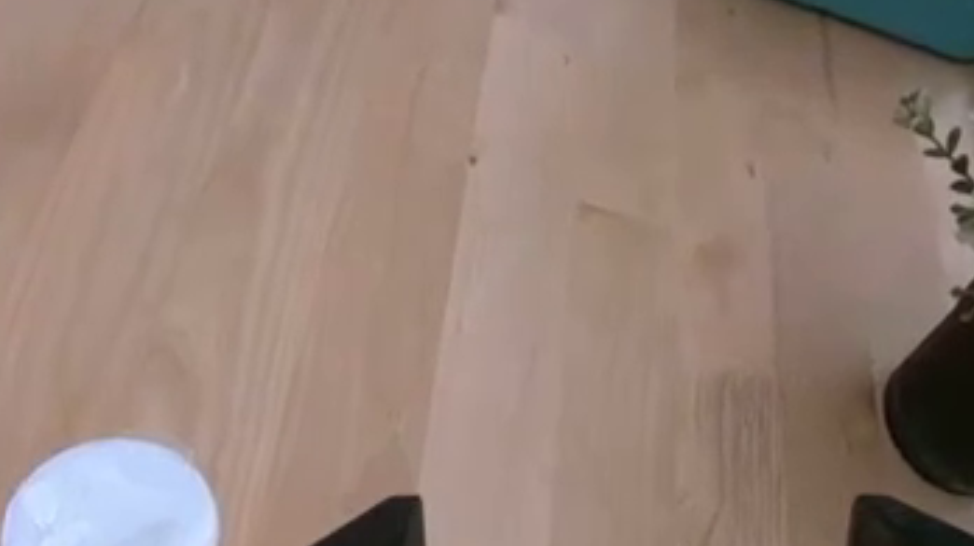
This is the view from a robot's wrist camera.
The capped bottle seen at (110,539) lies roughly 0.142 m from the fingertips.
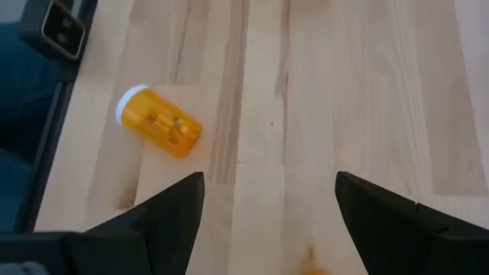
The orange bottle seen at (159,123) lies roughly 0.160 m from the fingertips.
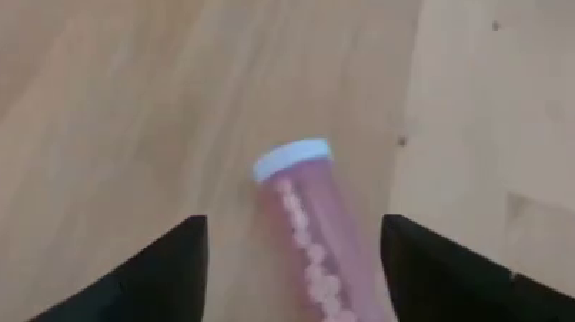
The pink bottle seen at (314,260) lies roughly 0.050 m from the fingertips.
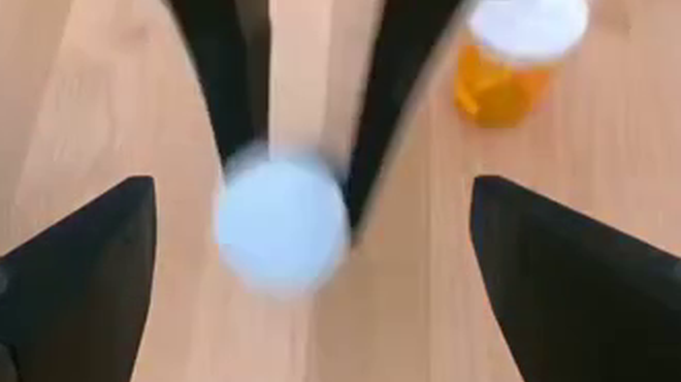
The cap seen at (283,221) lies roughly 0.023 m from the fingertips.
